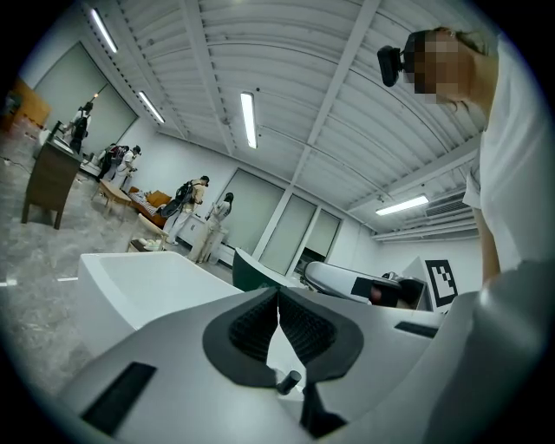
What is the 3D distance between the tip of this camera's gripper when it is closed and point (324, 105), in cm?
195.0

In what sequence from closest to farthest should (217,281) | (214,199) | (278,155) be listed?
(217,281) < (278,155) < (214,199)

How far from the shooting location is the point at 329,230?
3.590 meters

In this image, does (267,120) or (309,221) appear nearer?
(267,120)

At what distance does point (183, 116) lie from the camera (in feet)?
8.582

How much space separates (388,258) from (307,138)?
3.766m

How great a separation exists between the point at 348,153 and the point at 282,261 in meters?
2.821

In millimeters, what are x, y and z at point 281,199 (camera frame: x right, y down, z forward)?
(114, -648, 3533)

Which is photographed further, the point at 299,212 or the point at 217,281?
the point at 299,212

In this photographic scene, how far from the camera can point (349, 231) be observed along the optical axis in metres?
3.490

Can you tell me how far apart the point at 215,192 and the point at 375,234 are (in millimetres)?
4931

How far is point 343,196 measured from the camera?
3.159 metres

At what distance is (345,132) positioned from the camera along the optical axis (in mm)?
1602

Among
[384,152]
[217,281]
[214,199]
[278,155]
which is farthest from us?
[214,199]

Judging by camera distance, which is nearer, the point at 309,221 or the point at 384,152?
the point at 384,152

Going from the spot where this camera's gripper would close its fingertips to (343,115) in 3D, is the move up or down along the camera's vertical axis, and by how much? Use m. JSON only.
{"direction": "up", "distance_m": 1.514}

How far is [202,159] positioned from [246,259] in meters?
3.462

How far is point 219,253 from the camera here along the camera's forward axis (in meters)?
3.125

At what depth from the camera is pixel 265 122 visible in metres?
2.106

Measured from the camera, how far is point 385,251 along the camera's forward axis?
10.539ft

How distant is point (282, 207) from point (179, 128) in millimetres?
4051

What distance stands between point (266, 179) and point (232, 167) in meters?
1.093

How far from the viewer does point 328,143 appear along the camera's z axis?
1969mm

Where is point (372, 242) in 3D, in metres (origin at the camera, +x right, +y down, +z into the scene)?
(2.926, 0.606, 3.494)

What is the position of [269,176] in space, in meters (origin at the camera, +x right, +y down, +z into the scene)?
(-0.231, -1.346, 3.677)

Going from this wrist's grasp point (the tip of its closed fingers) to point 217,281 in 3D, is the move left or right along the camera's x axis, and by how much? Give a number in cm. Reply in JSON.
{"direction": "left", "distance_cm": 45.2}

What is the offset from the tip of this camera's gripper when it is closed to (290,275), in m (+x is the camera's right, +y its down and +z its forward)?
(0.323, 1.307, 3.124)
